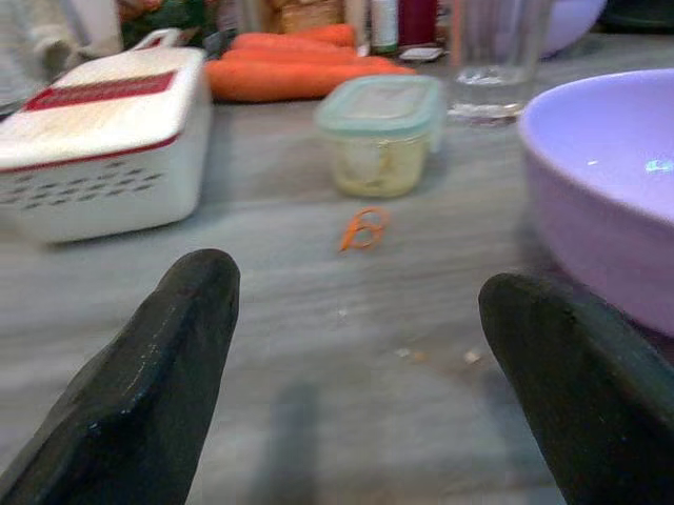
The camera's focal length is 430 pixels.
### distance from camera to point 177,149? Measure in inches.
7.9 in.

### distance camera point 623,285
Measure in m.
0.123 m.

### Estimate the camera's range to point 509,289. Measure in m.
0.095 m.

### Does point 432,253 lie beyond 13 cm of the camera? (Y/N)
Y.

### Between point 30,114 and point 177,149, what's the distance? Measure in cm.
9.4 cm.

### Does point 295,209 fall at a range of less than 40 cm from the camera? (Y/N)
Y.

